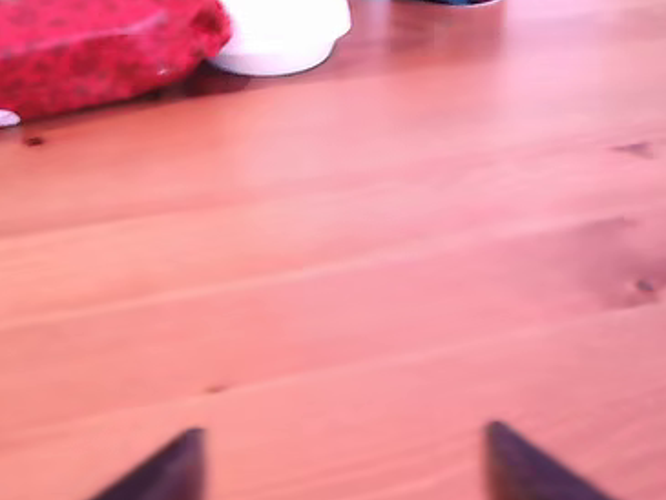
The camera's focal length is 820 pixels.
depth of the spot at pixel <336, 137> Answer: Approximately 0.358 m
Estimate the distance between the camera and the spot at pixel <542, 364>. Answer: Approximately 0.247 m
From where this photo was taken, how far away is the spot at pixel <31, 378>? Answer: Approximately 0.237 m
